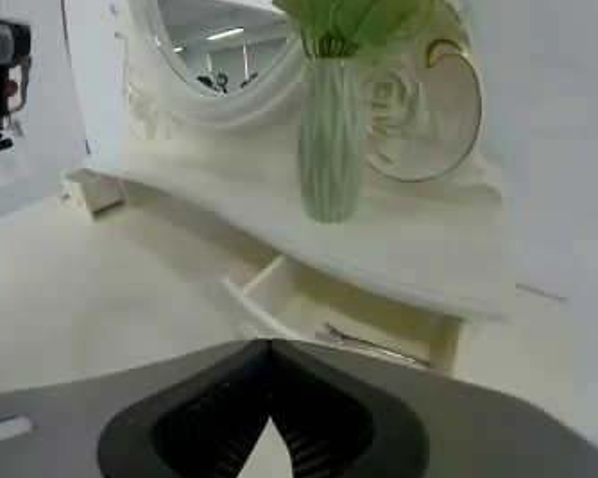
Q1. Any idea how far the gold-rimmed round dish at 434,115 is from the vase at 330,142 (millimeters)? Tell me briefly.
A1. I'd say 107 mm.

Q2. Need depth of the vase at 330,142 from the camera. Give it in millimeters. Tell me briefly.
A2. Its depth is about 186 mm.

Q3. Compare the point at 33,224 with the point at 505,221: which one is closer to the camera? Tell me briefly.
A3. It looks like the point at 505,221 is nearer.

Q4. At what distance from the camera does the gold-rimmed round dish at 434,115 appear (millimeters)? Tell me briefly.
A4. Looks like 212 mm.

